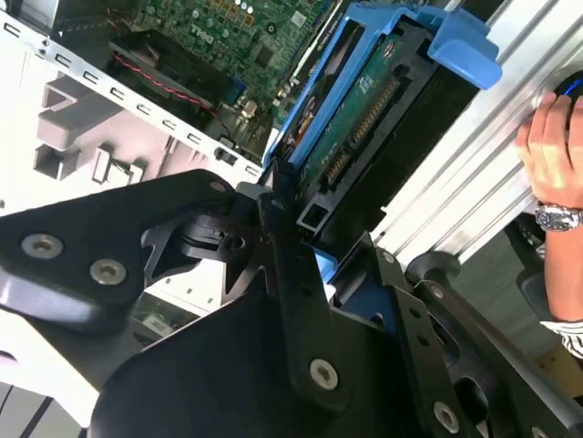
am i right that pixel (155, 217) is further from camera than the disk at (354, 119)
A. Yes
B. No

B. No

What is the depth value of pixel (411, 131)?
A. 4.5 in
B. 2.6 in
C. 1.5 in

A. 4.5 in

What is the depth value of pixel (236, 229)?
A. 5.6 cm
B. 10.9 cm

B. 10.9 cm

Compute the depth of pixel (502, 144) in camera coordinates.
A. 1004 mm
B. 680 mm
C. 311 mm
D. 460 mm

D. 460 mm

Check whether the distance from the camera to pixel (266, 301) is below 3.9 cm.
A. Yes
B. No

B. No

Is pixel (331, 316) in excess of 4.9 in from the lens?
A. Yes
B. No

B. No

